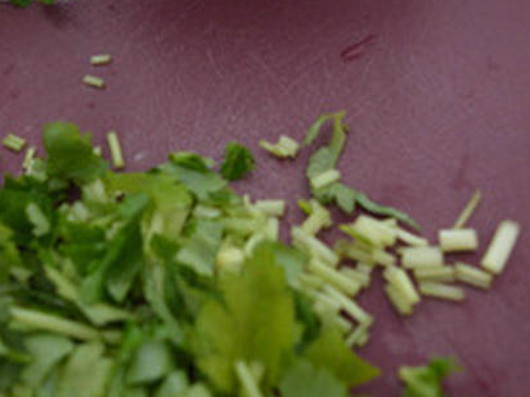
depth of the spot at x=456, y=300 37.6 centimetres
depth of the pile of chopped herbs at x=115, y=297 36.1 centimetres
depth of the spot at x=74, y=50 43.0 centimetres
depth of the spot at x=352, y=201 38.9 centimetres
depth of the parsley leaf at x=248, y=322 34.9 centimetres
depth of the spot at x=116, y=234 36.7 centimetres
